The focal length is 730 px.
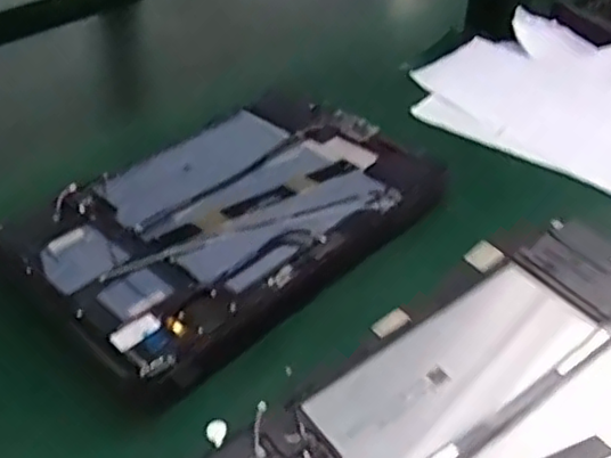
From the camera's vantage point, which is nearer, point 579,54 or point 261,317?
point 261,317

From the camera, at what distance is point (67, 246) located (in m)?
0.402

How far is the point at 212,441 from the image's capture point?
336 mm

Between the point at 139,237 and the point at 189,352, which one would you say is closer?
the point at 189,352

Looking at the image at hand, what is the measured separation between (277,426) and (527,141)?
0.331m

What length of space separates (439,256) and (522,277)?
101 millimetres

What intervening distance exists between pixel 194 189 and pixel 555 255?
21.1 cm

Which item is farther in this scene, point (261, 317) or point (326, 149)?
point (326, 149)

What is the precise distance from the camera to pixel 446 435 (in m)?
0.296

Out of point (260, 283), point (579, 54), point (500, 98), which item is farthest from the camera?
point (579, 54)

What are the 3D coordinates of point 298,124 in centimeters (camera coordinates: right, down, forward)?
(-0.5, -7.3, 50.9)

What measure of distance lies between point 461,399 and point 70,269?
0.211 metres

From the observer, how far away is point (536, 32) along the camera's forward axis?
0.649 metres

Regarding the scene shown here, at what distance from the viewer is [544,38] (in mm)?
646

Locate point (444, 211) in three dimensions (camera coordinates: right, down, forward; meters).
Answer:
(0.087, -0.011, 0.460)

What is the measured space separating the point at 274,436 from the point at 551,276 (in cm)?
15.3

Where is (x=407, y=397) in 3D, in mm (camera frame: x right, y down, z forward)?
(44, 72, 314)

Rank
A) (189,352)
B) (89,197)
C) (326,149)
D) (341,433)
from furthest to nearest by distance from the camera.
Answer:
(326,149)
(89,197)
(189,352)
(341,433)

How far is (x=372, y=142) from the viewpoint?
0.484 m

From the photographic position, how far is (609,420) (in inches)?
11.81

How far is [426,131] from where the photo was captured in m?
0.543

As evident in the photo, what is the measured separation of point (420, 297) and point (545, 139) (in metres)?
0.181

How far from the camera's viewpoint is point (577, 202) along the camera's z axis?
19.17 inches
